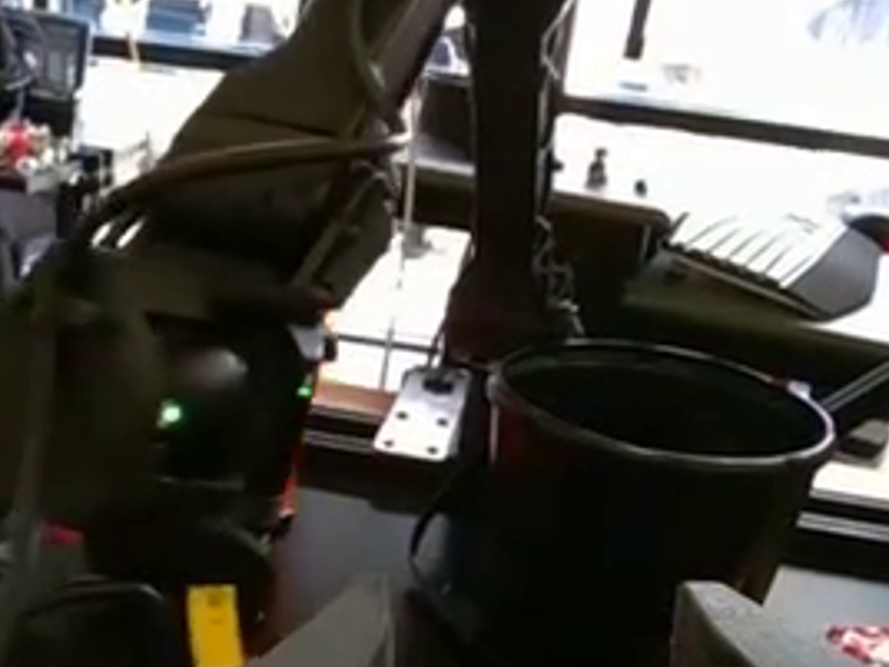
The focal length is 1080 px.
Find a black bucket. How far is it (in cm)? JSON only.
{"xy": [602, 535], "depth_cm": 50.3}
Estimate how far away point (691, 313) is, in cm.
103.9
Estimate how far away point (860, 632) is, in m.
0.597
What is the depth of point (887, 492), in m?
0.798
